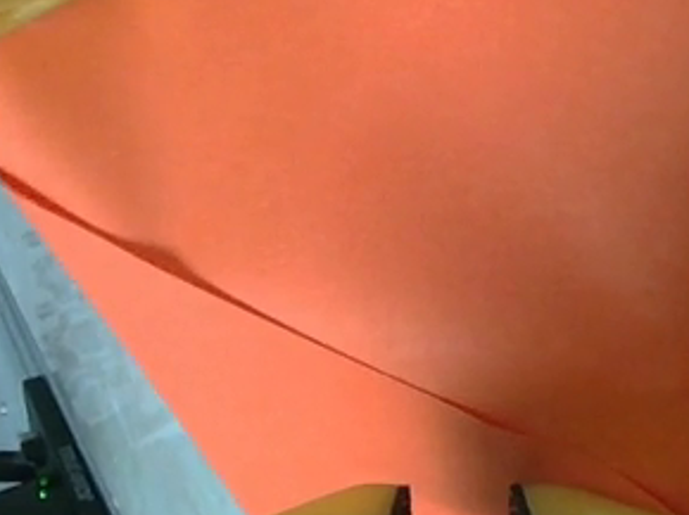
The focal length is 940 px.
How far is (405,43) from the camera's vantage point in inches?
3.66

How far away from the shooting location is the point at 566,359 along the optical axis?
0.089m

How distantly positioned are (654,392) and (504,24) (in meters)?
0.036

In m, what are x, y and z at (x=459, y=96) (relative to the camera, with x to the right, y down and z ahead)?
(0.011, -0.016, 0.089)

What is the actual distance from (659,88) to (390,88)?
0.106 feet

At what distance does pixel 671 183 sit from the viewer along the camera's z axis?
2.89 inches

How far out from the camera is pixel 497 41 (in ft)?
0.275

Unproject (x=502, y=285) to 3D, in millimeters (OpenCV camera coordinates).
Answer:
(16, 3, 93)

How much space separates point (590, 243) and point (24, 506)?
1.289ft

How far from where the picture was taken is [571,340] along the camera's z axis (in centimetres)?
8.8

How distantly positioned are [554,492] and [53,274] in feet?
1.153

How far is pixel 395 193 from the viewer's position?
101 mm

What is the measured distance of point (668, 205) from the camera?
74mm

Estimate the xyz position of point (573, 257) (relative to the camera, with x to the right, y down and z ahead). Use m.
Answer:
(0.021, 0.000, 0.084)

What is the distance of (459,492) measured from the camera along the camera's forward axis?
0.355ft

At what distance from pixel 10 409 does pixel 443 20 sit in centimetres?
71.1

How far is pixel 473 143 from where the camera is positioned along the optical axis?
0.090 m
